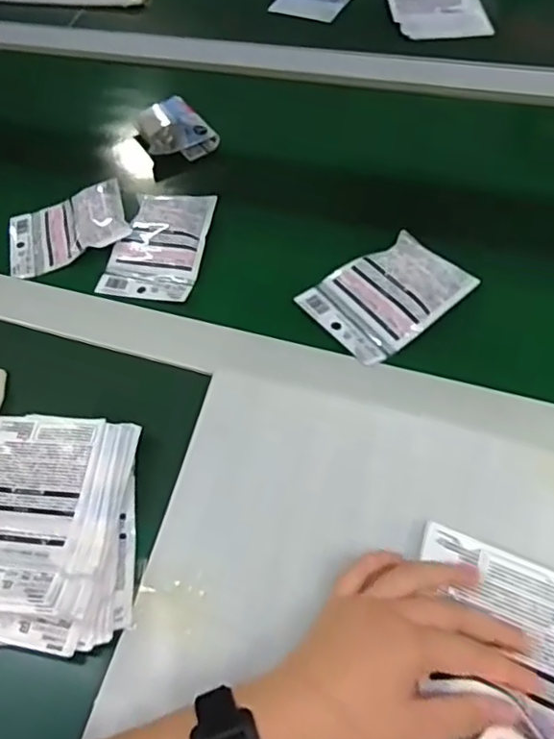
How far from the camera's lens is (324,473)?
485 millimetres

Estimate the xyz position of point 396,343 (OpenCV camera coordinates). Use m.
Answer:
(0.098, -0.025, 0.557)

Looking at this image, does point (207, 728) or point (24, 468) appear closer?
point (207, 728)

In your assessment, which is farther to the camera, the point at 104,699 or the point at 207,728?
the point at 104,699

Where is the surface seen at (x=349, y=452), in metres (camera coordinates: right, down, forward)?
(0.051, 0.058, 0.492)

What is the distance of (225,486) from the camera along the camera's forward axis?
0.478 metres

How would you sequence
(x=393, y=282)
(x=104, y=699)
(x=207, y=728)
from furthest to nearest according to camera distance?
1. (x=393, y=282)
2. (x=104, y=699)
3. (x=207, y=728)

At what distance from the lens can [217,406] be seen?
50.7 cm

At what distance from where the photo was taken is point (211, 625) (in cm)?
44.4

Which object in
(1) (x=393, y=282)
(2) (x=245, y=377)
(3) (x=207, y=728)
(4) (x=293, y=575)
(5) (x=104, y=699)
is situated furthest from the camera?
(1) (x=393, y=282)

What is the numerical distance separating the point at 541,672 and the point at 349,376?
215 mm

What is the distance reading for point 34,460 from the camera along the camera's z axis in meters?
0.480

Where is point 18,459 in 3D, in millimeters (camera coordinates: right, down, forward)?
(-202, 70, 481)

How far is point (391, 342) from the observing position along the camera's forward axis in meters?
0.558

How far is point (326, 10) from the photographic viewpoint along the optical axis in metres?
0.840

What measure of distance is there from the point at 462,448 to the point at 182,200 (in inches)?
13.60

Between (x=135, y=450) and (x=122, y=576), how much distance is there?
89mm

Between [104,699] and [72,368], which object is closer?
[104,699]

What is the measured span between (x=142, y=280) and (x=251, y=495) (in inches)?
9.61

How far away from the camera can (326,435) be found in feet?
1.625

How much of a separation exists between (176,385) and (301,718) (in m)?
0.246

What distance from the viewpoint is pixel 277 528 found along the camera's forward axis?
46.9cm

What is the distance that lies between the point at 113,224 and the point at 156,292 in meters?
0.092
